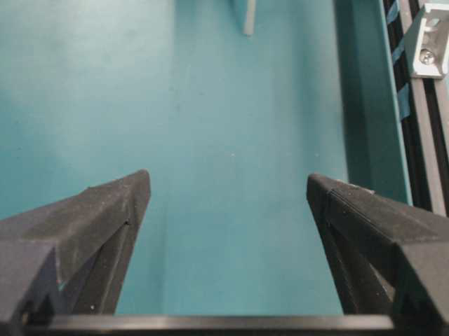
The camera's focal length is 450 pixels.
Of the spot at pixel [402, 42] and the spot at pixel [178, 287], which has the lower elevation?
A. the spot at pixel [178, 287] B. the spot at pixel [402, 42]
A
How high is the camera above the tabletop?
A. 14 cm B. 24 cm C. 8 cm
B
